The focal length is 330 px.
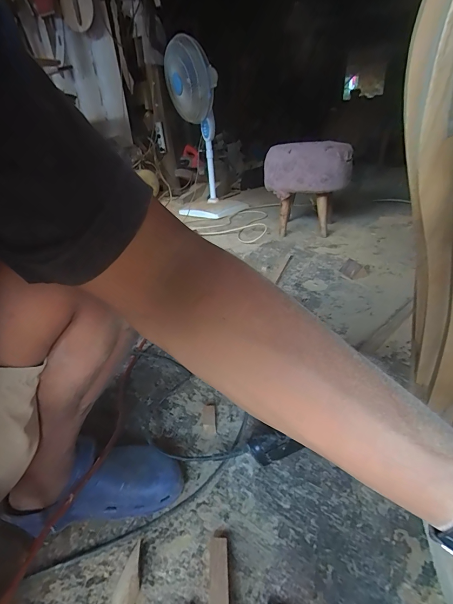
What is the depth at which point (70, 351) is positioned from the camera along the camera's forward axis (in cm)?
30.9

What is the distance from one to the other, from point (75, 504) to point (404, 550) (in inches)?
17.56

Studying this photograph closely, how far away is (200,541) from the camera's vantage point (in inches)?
17.85

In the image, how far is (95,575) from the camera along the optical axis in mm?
428

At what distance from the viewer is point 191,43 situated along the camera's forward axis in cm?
161.5

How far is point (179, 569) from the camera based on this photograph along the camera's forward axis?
1.398 feet

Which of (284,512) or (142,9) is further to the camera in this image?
(142,9)

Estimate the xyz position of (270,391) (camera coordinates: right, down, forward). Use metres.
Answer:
(0.024, 0.048, 0.175)

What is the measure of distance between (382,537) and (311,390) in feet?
1.384

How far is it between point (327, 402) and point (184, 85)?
2.030 metres

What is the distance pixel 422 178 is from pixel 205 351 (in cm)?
27.0

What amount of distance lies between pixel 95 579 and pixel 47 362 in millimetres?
319

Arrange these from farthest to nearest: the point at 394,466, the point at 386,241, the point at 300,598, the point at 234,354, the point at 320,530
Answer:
the point at 386,241 → the point at 320,530 → the point at 300,598 → the point at 234,354 → the point at 394,466

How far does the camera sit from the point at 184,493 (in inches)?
20.28

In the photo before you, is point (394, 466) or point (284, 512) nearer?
point (394, 466)

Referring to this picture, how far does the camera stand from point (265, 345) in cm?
17.3

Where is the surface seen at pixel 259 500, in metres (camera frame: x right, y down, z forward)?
(0.051, 0.303, 0.498)

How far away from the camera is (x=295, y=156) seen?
1.406m

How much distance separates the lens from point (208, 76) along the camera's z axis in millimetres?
1659

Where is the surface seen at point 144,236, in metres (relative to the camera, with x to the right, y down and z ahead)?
(-0.048, -0.038, 0.190)

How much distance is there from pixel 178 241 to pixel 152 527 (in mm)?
463

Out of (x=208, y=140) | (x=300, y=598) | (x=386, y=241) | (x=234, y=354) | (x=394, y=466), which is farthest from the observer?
(x=208, y=140)

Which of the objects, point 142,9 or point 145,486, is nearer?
point 145,486
